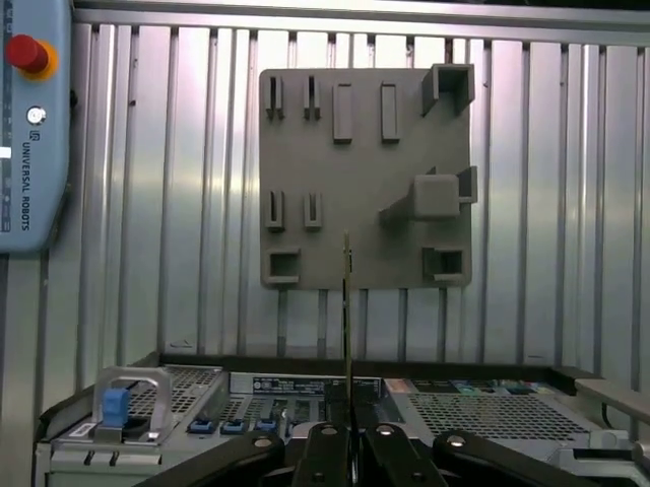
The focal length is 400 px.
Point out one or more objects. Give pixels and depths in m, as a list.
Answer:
- tray (306, 172): 0.394 m
- teach pendant (30, 122): 0.358 m

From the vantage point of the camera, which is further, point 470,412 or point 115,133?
point 115,133

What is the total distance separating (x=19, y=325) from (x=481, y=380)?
1.485 feet

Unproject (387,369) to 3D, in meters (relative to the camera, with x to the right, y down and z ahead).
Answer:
(0.059, 0.115, 0.378)

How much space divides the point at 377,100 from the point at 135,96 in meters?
0.24

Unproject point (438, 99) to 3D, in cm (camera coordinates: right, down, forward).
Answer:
(11.3, -14.8, 39.8)

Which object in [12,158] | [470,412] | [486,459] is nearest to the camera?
[486,459]

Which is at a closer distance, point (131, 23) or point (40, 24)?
point (40, 24)

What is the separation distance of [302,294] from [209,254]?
101 mm

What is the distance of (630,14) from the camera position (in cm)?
40.8

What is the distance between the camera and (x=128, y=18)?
0.40m

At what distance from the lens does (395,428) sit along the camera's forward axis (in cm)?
11.9

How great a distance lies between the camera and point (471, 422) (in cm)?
28.1

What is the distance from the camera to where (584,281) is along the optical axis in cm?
40.1

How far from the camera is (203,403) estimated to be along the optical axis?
0.978 feet

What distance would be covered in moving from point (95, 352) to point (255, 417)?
0.630 ft

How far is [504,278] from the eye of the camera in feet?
1.31

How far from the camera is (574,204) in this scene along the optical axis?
1.325ft
